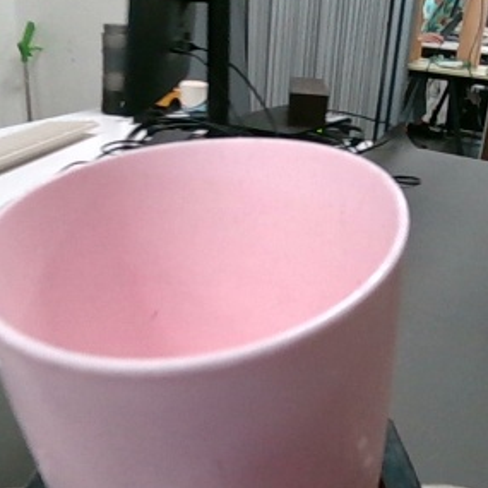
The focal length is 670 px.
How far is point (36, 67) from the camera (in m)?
2.641
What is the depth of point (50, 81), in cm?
263.1
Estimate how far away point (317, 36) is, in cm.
262.7
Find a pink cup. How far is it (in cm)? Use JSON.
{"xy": [187, 302], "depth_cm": 14.9}
